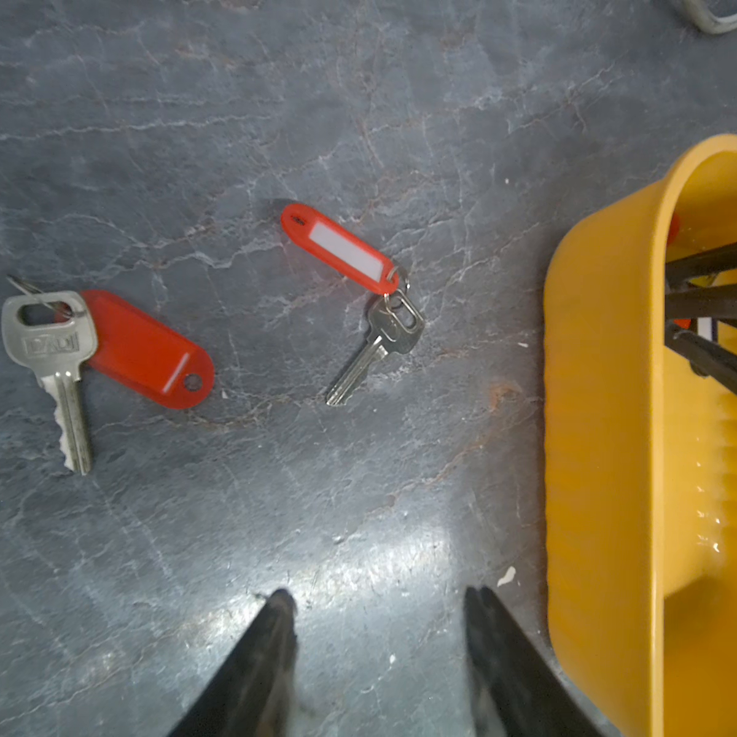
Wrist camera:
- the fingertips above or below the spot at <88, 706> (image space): above
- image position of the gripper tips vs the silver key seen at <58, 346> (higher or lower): lower
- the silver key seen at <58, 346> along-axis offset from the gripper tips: 5 centimeters
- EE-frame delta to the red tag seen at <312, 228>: 2 centimeters left / 6 centimeters up / 9 centimeters forward
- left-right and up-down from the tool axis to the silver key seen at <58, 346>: 10 centimeters left / 4 centimeters up
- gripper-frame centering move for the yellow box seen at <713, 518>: 21 centimeters right / 10 centimeters down
